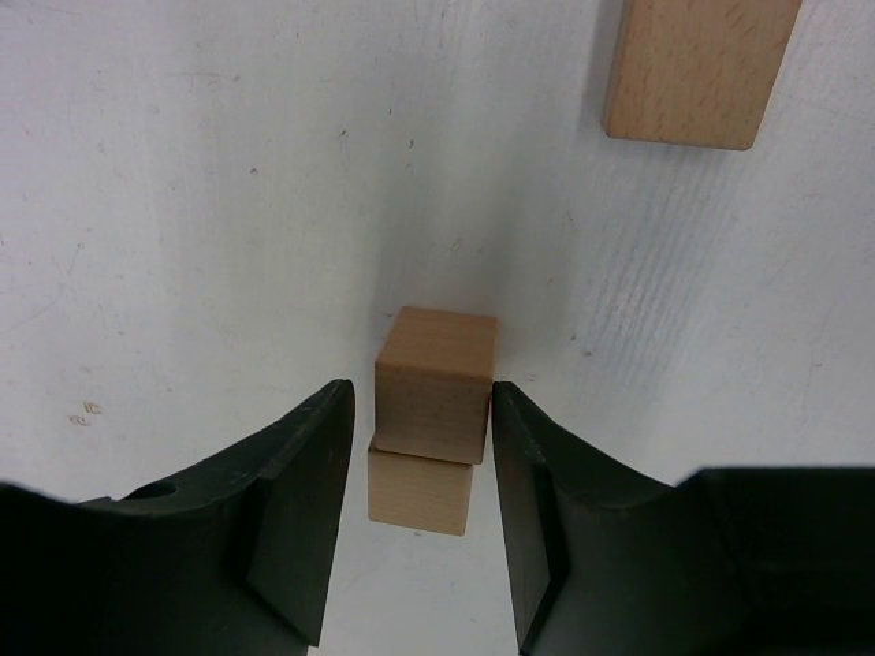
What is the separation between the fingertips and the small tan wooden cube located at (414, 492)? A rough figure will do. 2 centimeters.
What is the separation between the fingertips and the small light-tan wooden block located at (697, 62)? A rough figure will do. 11 centimeters.
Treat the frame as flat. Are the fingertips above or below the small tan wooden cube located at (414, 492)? Above.
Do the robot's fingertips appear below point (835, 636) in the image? No.
